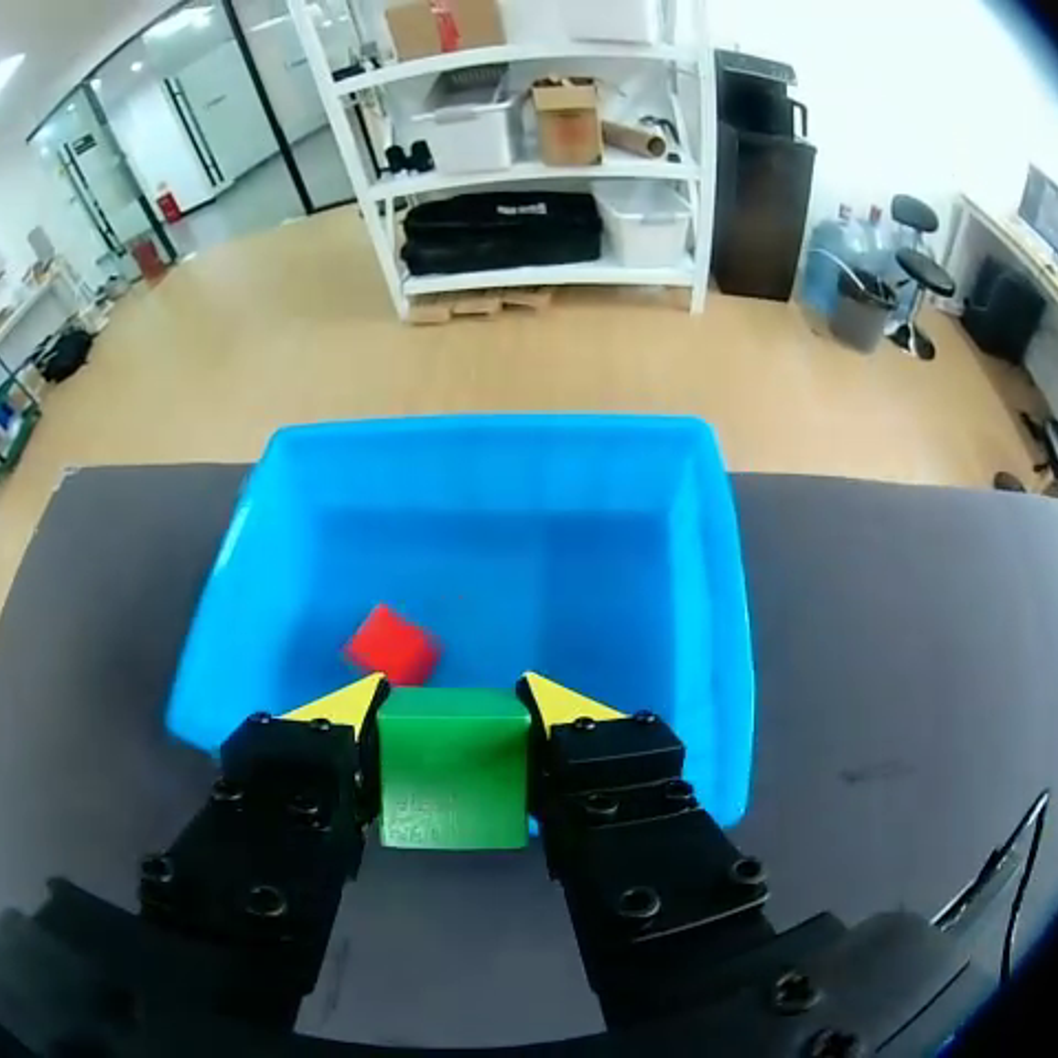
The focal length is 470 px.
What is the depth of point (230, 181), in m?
2.528
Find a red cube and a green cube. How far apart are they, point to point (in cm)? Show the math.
Red cube: pixel (389, 644), depth ≈ 20.4 cm
Green cube: pixel (452, 743), depth ≈ 9.5 cm
Difference in the image plane ≈ 3.4 cm
Depth difference = 20.4 − 9.5 = 10.9 cm
Total distance = √(difference in the image plane² + depth difference²) = √(3.4² + 10.9²) = 11.4 cm
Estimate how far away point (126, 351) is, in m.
2.259
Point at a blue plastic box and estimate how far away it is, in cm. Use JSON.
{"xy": [560, 545], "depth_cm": 24.9}
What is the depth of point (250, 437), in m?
1.473
